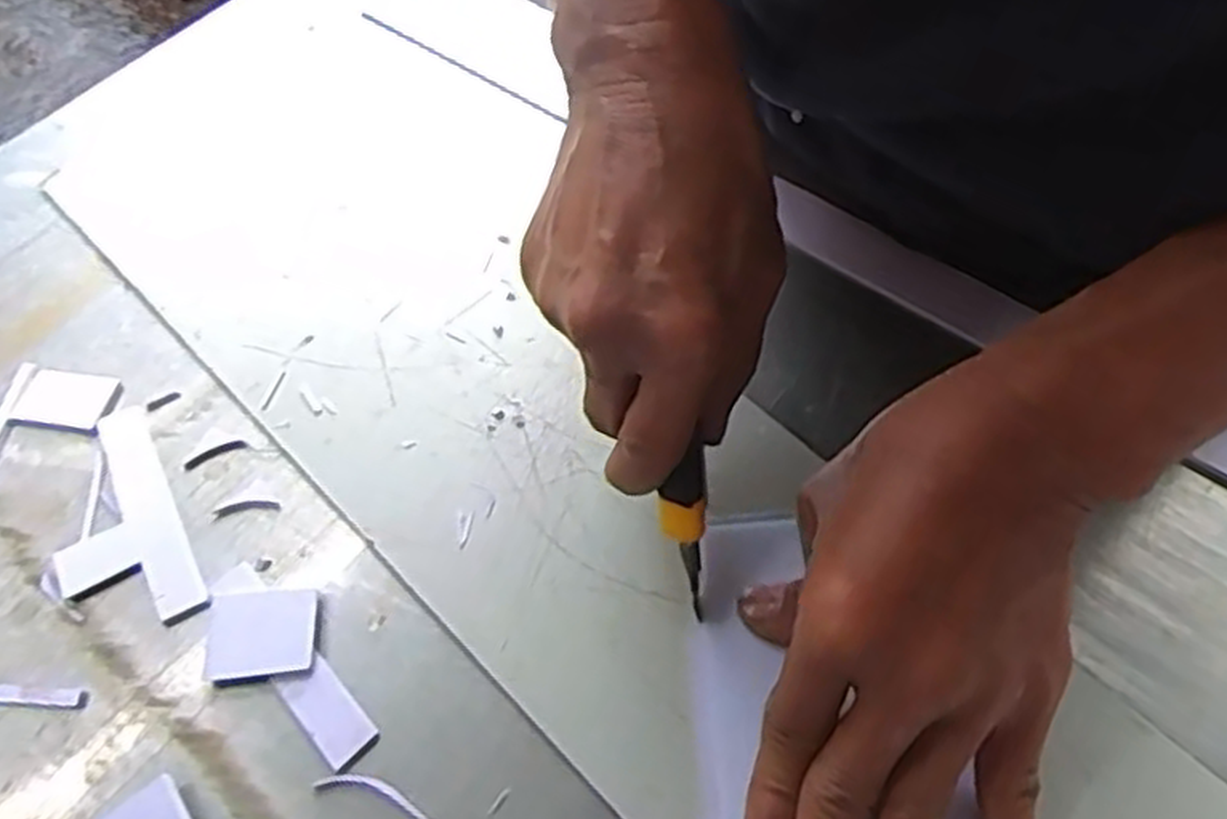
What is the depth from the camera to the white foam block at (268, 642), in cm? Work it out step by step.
Edges: (206, 639), (316, 638)
Physical size parallel to the image plane ≈ 3.8 cm
Apparent size = √((316 - 206)² + (639 - 638)²) = 110 px
Focal length ≈ 960 px
Depth = focal length · physical size / apparent size = 960 · 3.8 / 110 = 33.2 cm
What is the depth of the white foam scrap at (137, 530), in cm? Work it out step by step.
Edges: (102, 418), (172, 623)
Physical size parallel to the image plane ≈ 8.1 cm
Apparent size = √((172 - 102)² + (623 - 418)²) = 217 px
Depth = focal length · physical size / apparent size = 960 · 8.1 / 217 = 35.8 cm
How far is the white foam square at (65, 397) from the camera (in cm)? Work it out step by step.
Edges: (19, 395), (111, 408)
Physical size parallel to the image plane ≈ 3.8 cm
Apparent size = √((111 - 19)² + (408 - 395)²) = 93 px
Depth = focal length · physical size / apparent size = 960 · 3.8 / 93 = 39.2 cm
